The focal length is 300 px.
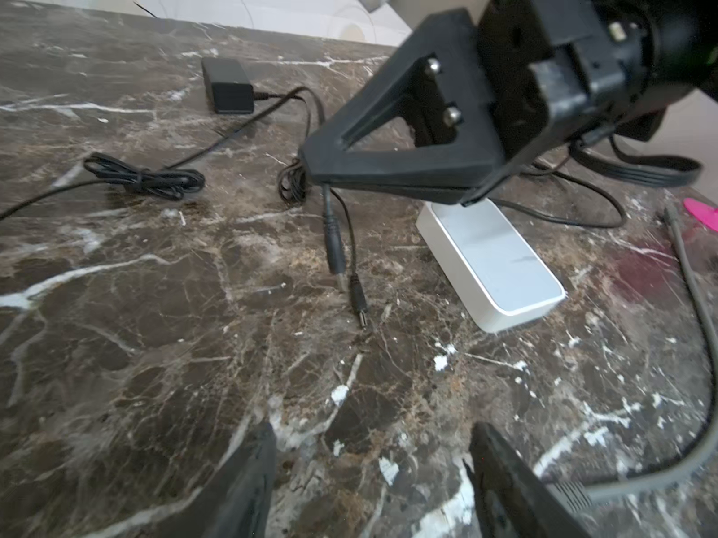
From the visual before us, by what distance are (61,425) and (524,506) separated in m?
0.166

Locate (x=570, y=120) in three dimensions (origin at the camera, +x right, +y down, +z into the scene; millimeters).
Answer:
(71, -47, 98)

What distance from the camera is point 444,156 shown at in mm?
120

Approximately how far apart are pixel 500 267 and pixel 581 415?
0.317 ft

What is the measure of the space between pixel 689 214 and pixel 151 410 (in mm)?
625

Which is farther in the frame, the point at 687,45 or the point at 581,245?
the point at 581,245

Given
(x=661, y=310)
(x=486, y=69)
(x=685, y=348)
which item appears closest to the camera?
(x=486, y=69)

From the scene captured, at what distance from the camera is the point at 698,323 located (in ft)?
0.845

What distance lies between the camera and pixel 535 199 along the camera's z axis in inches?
12.73

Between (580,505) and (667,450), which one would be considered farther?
(667,450)

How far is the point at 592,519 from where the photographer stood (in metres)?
0.144

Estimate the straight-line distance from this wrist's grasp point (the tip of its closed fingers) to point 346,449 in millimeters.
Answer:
55

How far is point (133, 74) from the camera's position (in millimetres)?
288

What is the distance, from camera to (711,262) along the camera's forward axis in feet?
1.089

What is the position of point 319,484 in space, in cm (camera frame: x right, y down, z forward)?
(-1.7, 8.7, 13.1)

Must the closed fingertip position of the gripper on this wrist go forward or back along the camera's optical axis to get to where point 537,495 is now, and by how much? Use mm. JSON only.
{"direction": "back", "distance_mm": 31}

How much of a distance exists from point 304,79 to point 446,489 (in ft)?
1.324

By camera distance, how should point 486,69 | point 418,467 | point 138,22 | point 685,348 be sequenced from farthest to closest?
point 138,22 → point 685,348 → point 418,467 → point 486,69

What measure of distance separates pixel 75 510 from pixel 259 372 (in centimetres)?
7.3

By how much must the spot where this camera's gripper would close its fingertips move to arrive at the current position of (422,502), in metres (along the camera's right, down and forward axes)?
(0.025, 0.048, 0.040)

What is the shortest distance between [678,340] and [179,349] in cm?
36.4

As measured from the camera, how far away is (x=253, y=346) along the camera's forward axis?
161 millimetres

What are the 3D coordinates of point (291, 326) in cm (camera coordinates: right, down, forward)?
(-3.8, 3.0, 17.2)

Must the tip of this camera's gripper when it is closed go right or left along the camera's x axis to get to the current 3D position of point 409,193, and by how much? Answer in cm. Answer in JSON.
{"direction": "right", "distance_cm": 2.1}

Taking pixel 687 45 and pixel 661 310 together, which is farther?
pixel 661 310

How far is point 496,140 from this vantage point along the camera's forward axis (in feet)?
0.383

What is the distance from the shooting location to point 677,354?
8.97 inches
